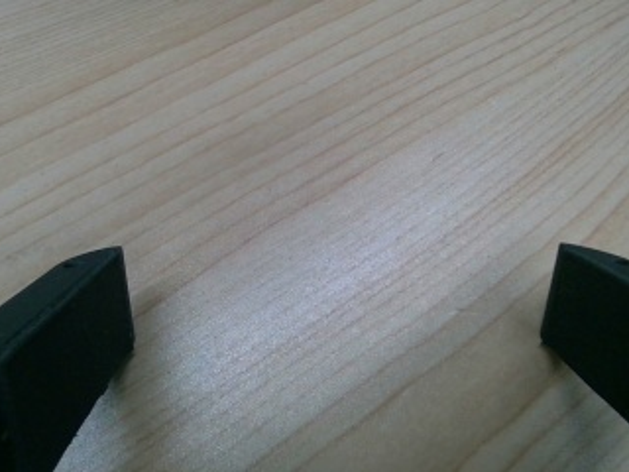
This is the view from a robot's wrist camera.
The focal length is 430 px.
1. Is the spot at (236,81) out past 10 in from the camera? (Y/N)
N
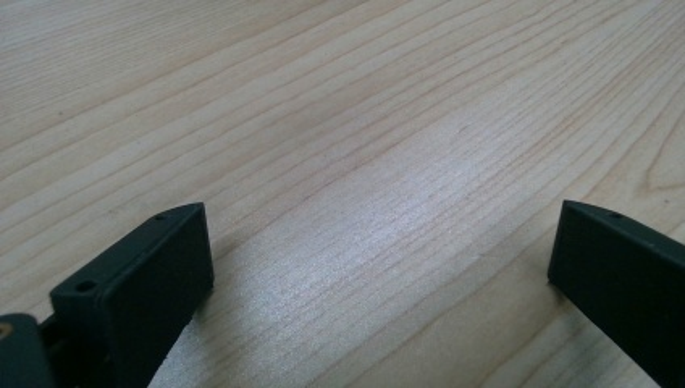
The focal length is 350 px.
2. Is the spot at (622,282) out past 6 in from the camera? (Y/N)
N
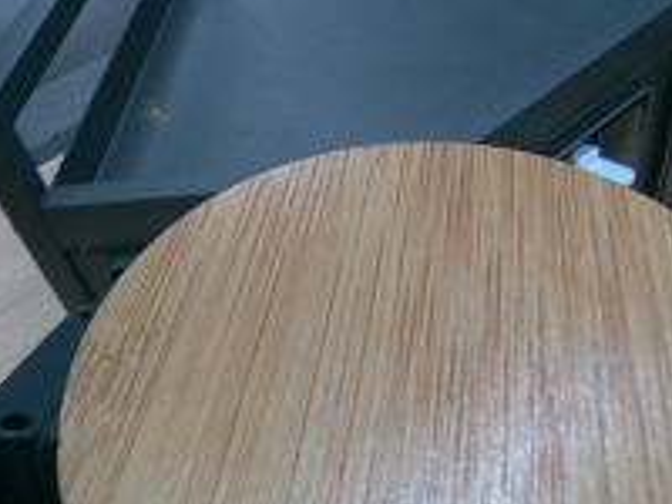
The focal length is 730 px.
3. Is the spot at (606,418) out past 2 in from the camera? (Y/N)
Y
